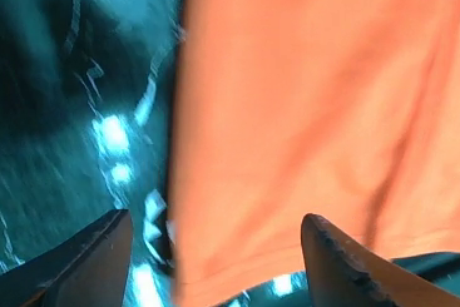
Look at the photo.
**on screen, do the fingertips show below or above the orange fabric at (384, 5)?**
below

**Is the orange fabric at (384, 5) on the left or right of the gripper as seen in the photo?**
right

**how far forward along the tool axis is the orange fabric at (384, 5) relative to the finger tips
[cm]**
10.9

